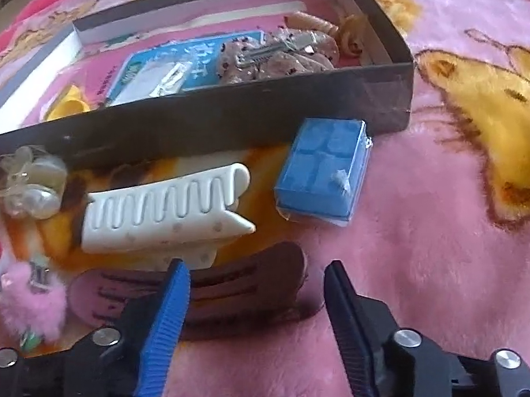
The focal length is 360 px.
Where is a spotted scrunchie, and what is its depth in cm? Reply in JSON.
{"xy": [277, 57], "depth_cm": 18.7}
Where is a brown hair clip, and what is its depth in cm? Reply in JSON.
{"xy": [237, 293], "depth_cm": 12.9}
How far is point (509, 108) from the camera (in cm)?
16.5
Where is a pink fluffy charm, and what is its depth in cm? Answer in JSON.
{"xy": [35, 302], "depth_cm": 12.1}
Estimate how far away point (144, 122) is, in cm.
17.1
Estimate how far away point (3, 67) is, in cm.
43.1
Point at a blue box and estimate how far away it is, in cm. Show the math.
Pixel: (323, 169)
Edge pixels: (286, 159), (363, 180)
Apparent size = sqrt((363 - 286)^2 + (180 - 159)^2) = 80 px
Real size: about 3.3 cm
Depth = focal length * real size / apparent size = 360 * 3.3 / 80 = 14.8 cm
